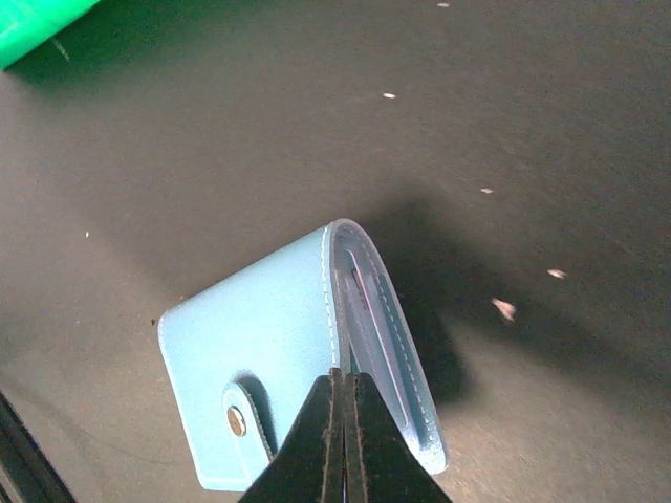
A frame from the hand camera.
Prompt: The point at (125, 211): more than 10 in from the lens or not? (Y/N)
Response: N.

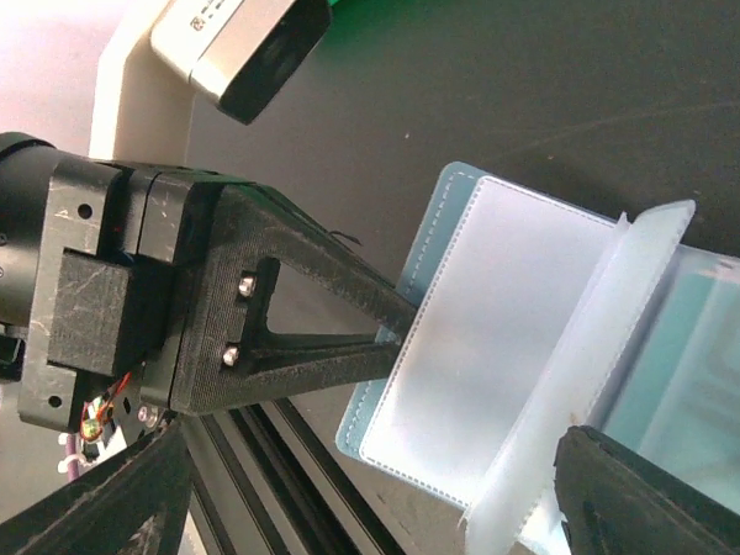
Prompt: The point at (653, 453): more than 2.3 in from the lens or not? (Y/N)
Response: Y.

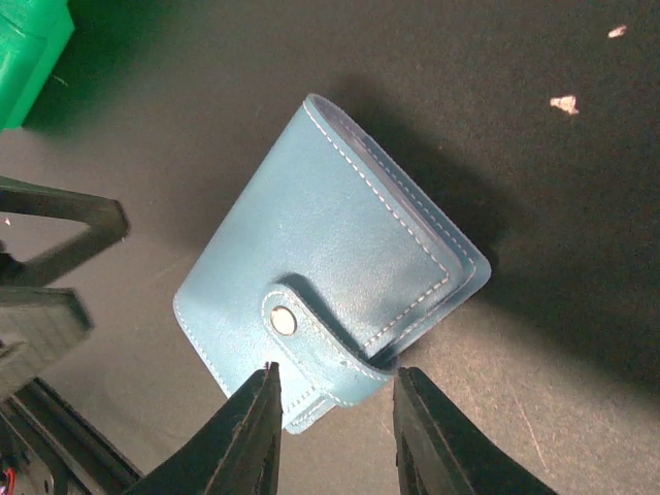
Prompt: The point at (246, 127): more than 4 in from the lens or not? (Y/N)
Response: Y.

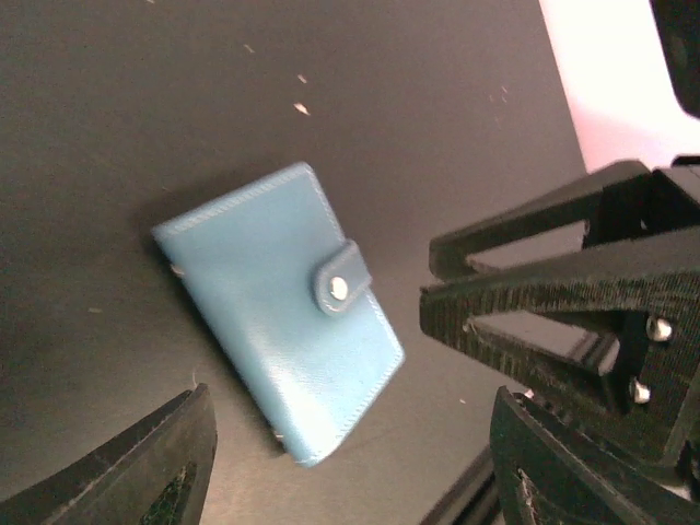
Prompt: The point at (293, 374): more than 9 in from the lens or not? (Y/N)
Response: N.

